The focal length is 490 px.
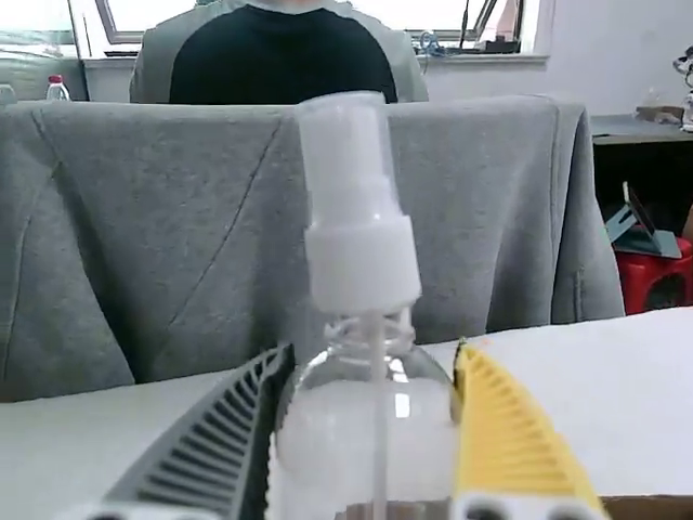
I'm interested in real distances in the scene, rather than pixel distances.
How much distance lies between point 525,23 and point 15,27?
1835 mm

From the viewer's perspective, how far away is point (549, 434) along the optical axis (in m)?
0.091

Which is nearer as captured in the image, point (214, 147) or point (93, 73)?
point (214, 147)

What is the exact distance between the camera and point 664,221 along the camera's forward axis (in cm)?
175.6

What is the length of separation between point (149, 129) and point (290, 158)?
9.4 cm

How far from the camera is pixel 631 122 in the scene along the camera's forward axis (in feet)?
6.243

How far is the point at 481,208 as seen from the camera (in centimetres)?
39.2

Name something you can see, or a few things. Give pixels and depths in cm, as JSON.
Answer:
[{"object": "grey cloth", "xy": [130, 238], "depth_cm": 34.6}, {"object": "bottle", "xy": [363, 433], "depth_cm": 9.9}]

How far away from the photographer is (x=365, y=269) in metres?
0.098

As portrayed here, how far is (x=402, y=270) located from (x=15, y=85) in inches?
50.96

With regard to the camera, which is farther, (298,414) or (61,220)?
(61,220)

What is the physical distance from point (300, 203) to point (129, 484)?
10.82 inches

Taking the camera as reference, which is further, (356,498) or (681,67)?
(681,67)

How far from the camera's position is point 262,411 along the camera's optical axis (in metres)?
0.100

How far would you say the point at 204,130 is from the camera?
325mm

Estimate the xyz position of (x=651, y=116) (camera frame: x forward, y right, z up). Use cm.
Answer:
(197.2, 122.4, 58.3)

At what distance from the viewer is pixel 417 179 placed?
367mm

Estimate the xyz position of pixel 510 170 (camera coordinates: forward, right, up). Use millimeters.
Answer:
(395, 132, 73)
